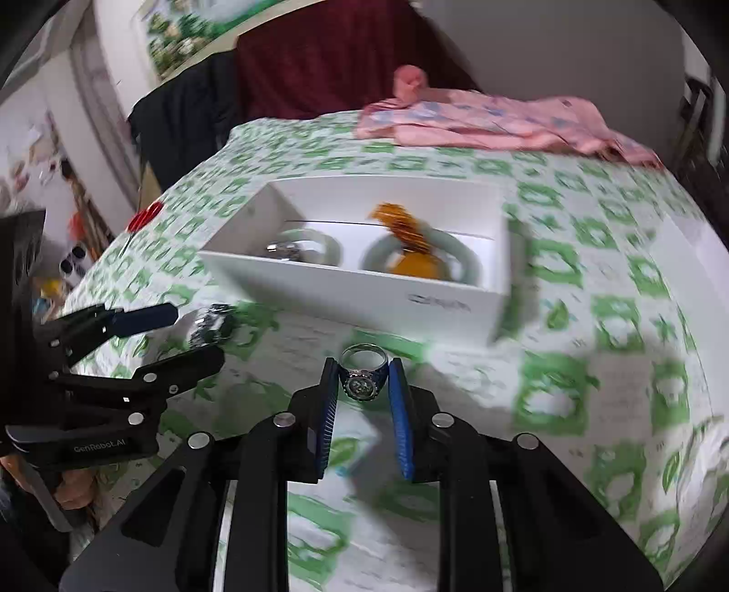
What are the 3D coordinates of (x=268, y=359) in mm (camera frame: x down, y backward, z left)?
(35, -152, 54)

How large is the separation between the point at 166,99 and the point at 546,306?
1135 mm

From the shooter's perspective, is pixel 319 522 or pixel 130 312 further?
pixel 130 312

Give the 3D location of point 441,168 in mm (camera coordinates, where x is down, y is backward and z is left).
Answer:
(-137, -263, -83)

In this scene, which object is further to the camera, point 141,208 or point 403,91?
point 141,208

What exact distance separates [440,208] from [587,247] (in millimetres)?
121

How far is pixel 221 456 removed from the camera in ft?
0.21

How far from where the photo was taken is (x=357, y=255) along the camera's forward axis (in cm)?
19.4

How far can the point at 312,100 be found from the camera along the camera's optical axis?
19.63 inches

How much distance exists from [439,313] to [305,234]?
13.6cm

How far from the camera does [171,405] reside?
13.9 cm

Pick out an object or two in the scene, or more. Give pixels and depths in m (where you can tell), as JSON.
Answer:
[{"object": "open white box", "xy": [365, 296], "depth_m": 0.133}, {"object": "amber bead string", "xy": [401, 223]}, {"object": "silver ring", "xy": [363, 378]}]

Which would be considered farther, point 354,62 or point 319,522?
point 354,62

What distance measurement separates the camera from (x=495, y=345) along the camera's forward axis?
0.430 feet

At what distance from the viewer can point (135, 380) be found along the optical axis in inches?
3.64

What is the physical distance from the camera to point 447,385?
12.4 centimetres

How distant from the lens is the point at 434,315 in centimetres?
12.5

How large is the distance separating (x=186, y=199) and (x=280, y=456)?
0.46 metres
